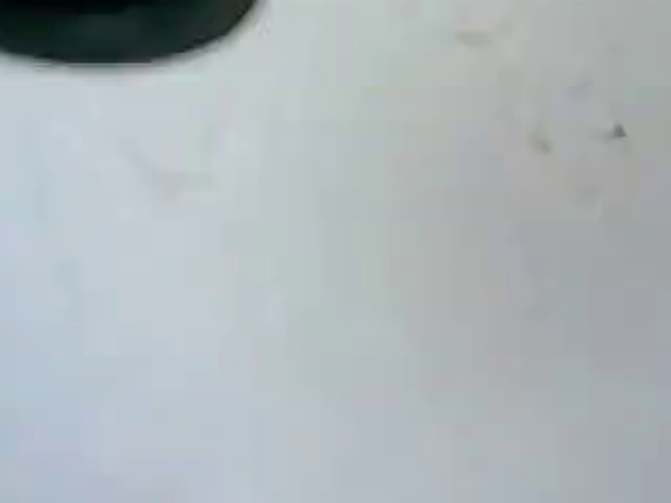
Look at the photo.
the depth at pixel x=602, y=466? No need to be exact. Roughly 25 centimeters.
At what distance from the camera does pixel x=327, y=106 appear? No need to be exact. Roughly 26 centimeters.
In the actual world, pixel x=446, y=62 is how far from pixel x=638, y=76? No need to be exact. Roughly 5 centimeters.
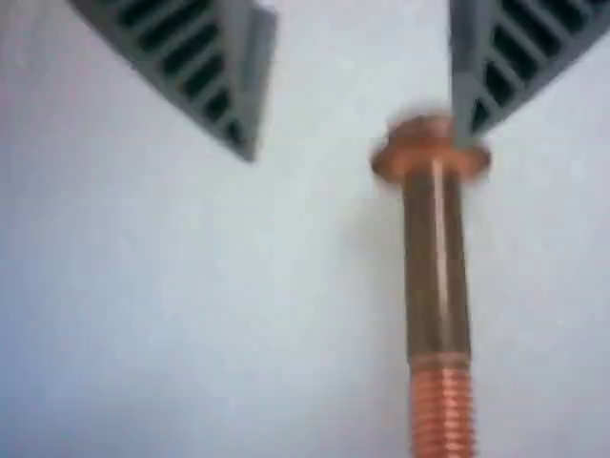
the depth at pixel x=89, y=48? No need to be exact. Roughly 15 centimeters.
At what distance from the camera does pixel x=100, y=217 appear? No need to be exact. Roughly 18 centimeters.
In the actual world, pixel x=304, y=221 is how far from pixel x=89, y=48? No need to be exact. Roughly 10 centimeters.
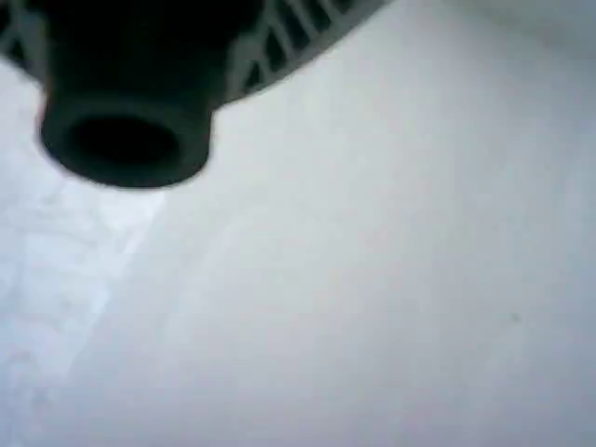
the depth at pixel x=535, y=429? No need to be exact. Roughly 27 centimeters.
At what distance from the camera does pixel x=594, y=128 appear? No need to be exact. Roughly 23 centimeters.
In the actual world, pixel x=372, y=199 is how far from pixel x=594, y=128? No need to be exact. Roughly 13 centimeters.
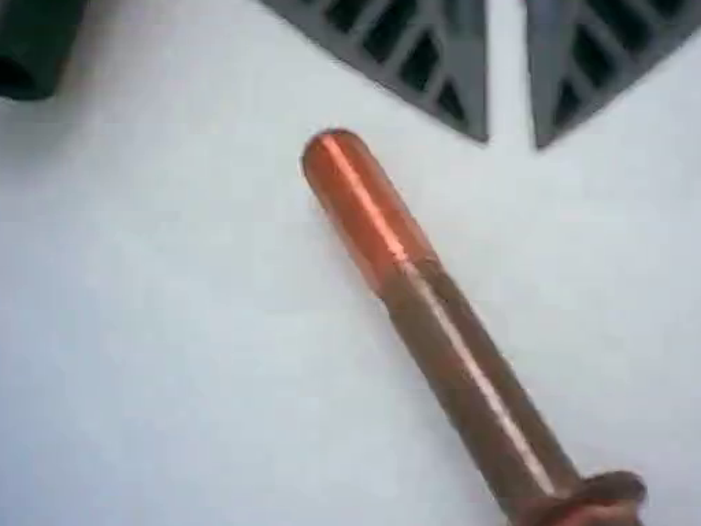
the depth at pixel x=462, y=336? No need to be exact. Roughly 14 centimeters.
At what distance from the camera does pixel x=672, y=451 appear? No need to be exact. Roughly 23 centimeters.
In the actual world, the black sleeve at x=22, y=7 is how far from pixel x=114, y=225? No need to be exact. Roughly 6 centimeters.
